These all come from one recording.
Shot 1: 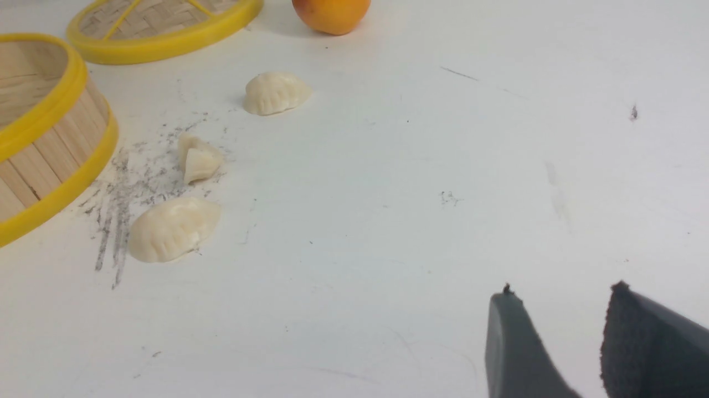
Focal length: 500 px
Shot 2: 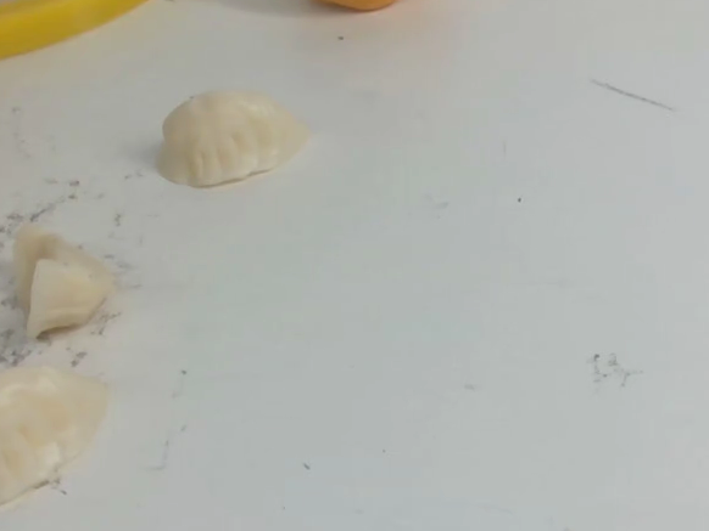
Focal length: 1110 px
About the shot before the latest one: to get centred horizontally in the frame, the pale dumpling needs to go right.
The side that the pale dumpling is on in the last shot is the left.
